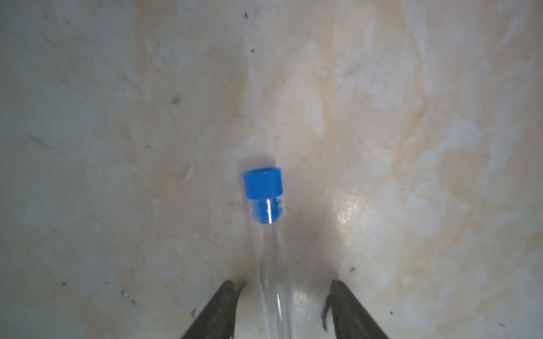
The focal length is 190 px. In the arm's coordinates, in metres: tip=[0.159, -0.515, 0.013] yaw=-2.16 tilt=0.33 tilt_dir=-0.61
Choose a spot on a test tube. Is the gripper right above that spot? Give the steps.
Test tube: at (271, 263)
Going straight down, the gripper lands at: (278, 287)
Offset right in the image ≈ -0.004 m
Offset up in the image ≈ 0.013 m
Image right, in the arm's axes = (cos(yaw), sin(yaw)) = (cos(-2.16), sin(-2.16)) = (-0.556, -0.831)
Image up, in the arm's axes = (-sin(yaw), cos(yaw)) = (0.831, -0.556)
Move = offset right × image right + offset up × image up = -0.004 × (-0.556, -0.831) + 0.013 × (0.831, -0.556) = (0.013, -0.004) m
New position = tip + move = (0.159, -0.515) + (0.013, -0.004) = (0.172, -0.519) m
Length of the move = √(0.013² + (-0.004)²) = 0.014 m
Lined up (within 0.02 m)? 0.014 < 0.02, so yes
